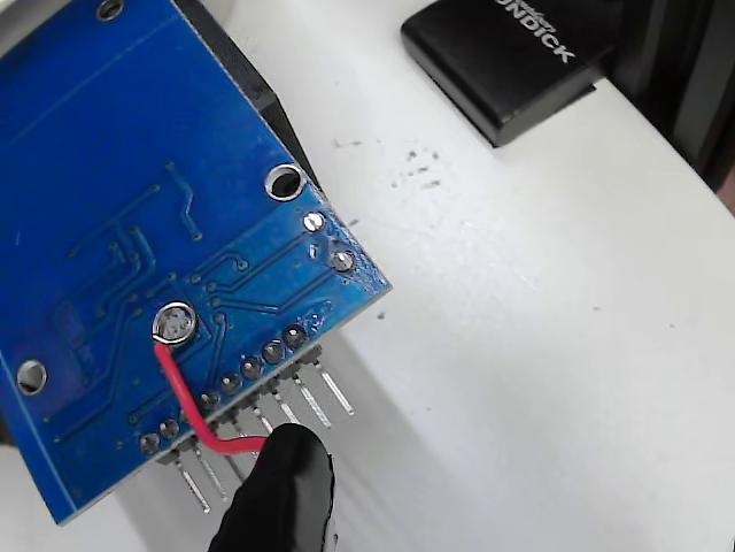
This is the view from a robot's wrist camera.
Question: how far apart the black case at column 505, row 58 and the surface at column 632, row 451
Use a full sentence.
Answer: Going straight from the black case at column 505, row 58 to the surface at column 632, row 451 covers 11.6 cm.

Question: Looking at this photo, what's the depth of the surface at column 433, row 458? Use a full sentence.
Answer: From the lens, the surface at column 433, row 458 is about 20.3 cm away.

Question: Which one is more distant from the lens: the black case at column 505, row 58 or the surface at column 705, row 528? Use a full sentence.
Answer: Between the black case at column 505, row 58 and the surface at column 705, row 528, the greater distance from the camera belongs to the black case at column 505, row 58.

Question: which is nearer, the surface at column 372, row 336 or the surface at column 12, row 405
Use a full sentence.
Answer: In this photo, of the surface at column 372, row 336 and the surface at column 12, row 405, the one closer to the camera is the surface at column 12, row 405.

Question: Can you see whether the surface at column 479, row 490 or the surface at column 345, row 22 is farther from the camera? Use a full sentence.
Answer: Of the surface at column 479, row 490 and the surface at column 345, row 22, the one with the larger depth is the surface at column 345, row 22.

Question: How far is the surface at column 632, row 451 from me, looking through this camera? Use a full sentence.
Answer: The surface at column 632, row 451 appears at a camera distance of 19.8 cm.

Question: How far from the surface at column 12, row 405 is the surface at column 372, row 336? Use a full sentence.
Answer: Measured point to point, the surface at column 372, row 336 and the surface at column 12, row 405 are 10.3 cm apart.

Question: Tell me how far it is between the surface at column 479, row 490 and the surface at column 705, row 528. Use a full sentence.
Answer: The 3D distance between the surface at column 479, row 490 and the surface at column 705, row 528 comes to 6.5 cm.

